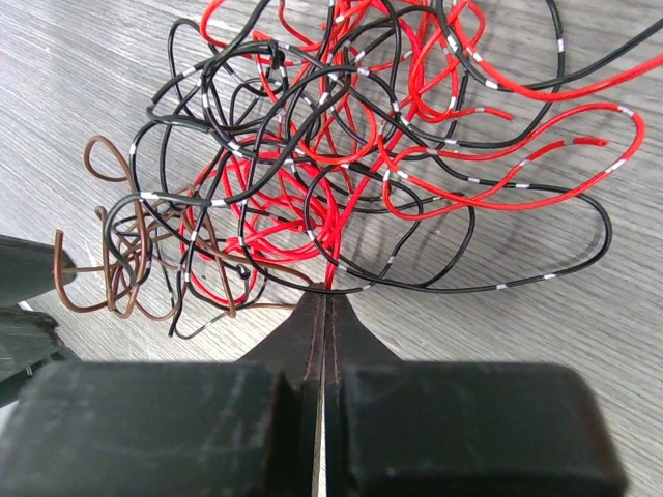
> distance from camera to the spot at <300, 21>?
5.5 inches
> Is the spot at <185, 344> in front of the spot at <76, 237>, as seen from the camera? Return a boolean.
True
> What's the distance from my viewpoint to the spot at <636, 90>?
3.8 inches
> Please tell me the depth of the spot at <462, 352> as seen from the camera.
5.4 inches
